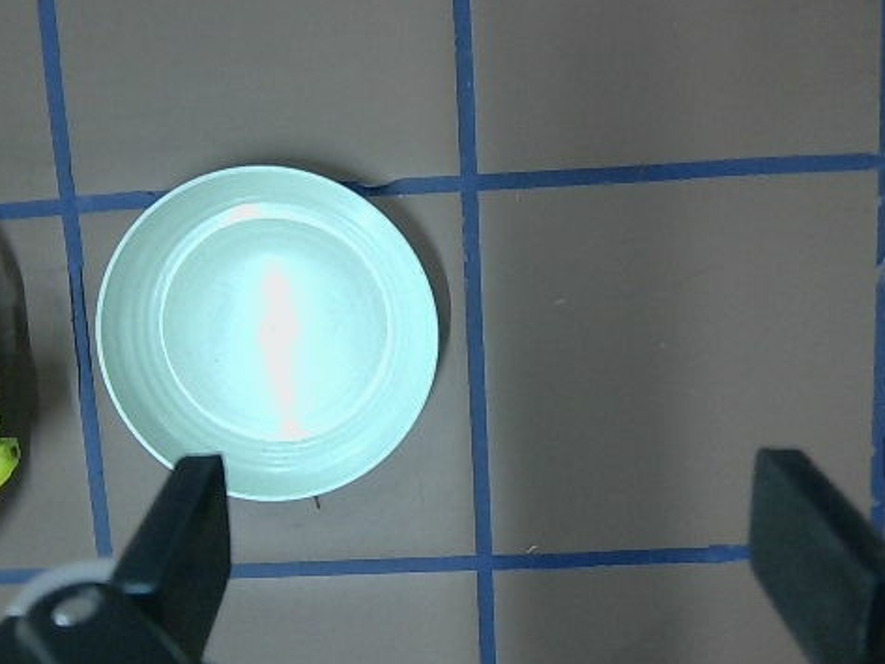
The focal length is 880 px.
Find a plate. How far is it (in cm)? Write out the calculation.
Location: (266, 326)
Opposite edges: (113, 258), (421, 403)
Apparent span = √((421 - 113)² + (403 - 258)²) = 340 px
Physical span ≈ 19.7 cm
Depth = focal length · physical span / apparent span = 880 · 19.7 / 340 = 51.0 cm
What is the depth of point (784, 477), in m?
0.132
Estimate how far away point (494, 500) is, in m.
0.536
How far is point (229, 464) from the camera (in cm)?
52.4
